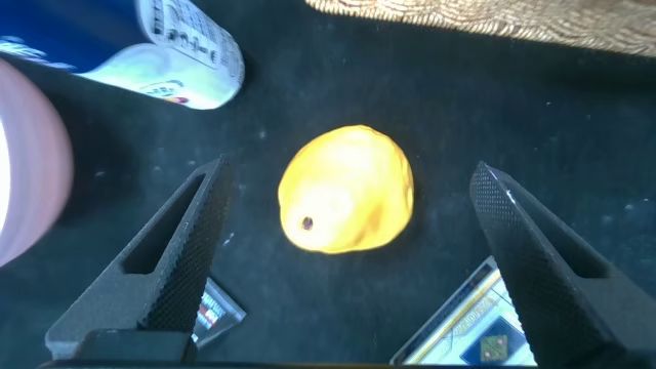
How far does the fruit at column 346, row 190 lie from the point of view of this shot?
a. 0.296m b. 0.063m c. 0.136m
c
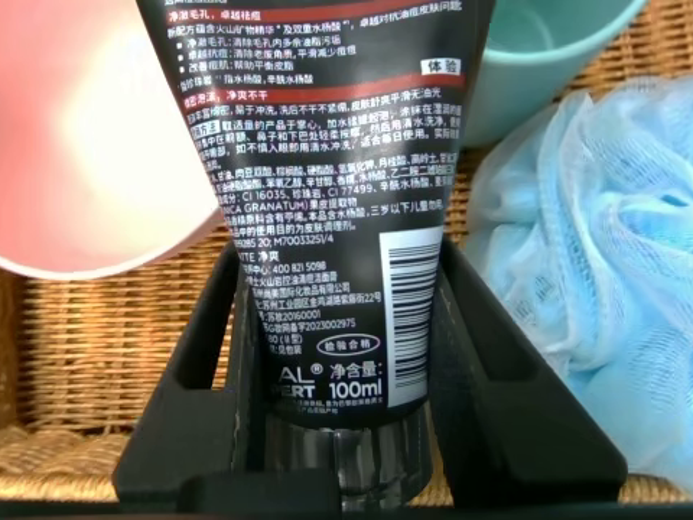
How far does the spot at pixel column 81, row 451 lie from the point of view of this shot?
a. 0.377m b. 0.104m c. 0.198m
c
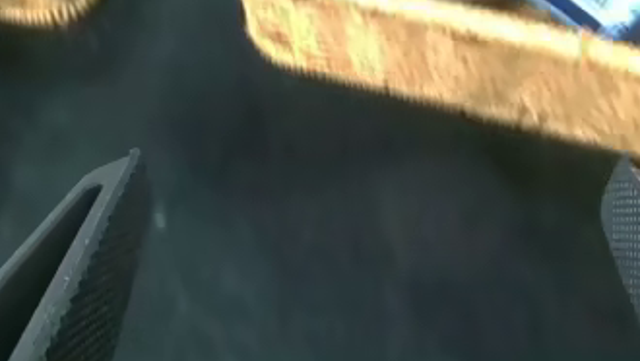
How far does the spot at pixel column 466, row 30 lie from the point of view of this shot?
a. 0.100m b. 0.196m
b
